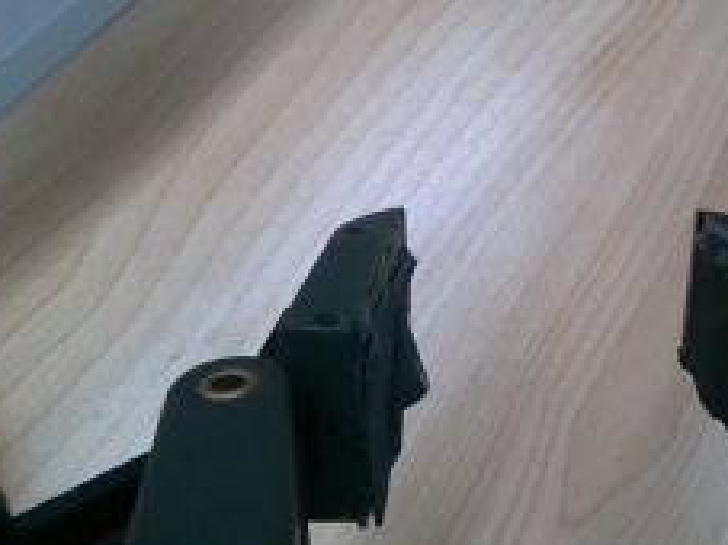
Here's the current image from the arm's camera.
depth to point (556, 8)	20.7 centimeters
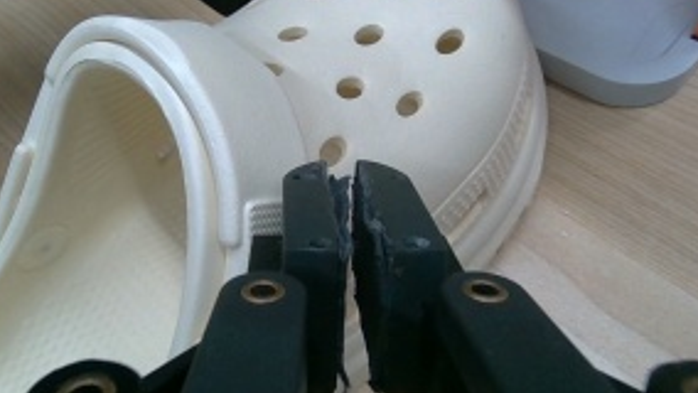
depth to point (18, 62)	27.0 centimeters
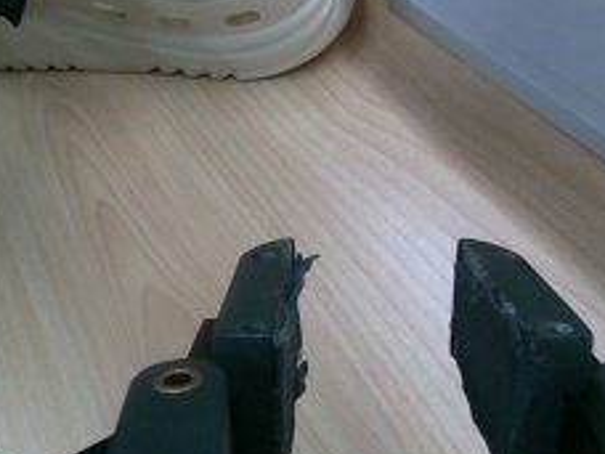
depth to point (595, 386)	6.8 centimeters
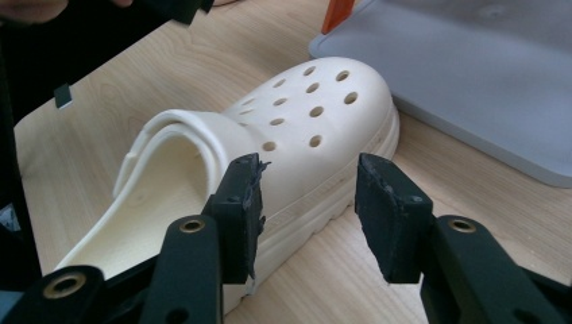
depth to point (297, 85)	18.8 centimeters
